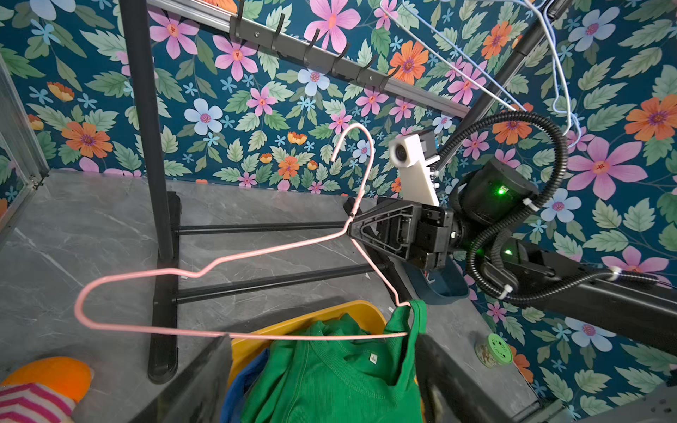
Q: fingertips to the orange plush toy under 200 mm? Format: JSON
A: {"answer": false}
